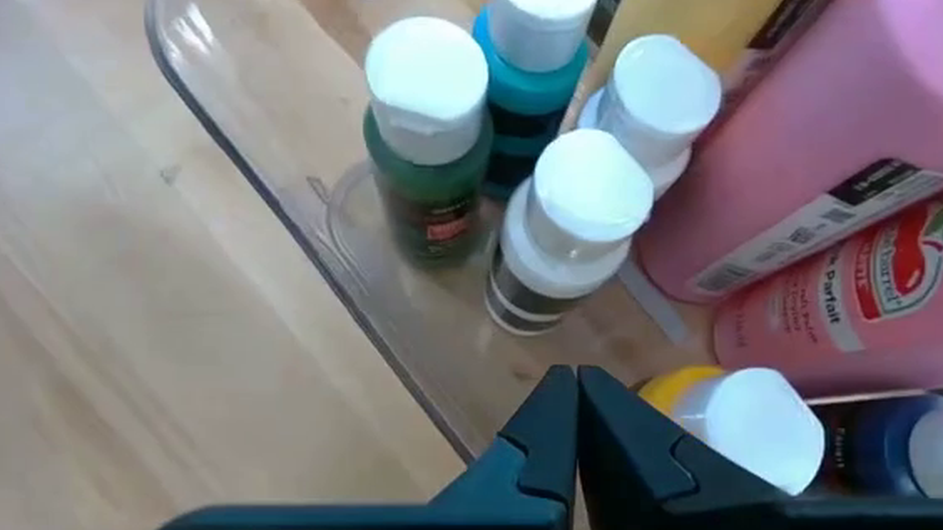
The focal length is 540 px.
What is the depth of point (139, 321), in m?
0.191
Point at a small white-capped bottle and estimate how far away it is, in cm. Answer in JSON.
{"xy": [577, 209], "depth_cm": 11.6}
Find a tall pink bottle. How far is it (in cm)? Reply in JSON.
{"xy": [905, 99], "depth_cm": 9.9}
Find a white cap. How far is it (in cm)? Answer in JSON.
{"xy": [425, 64], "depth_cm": 12.0}
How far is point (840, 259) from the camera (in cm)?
15.1
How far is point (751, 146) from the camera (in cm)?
14.1
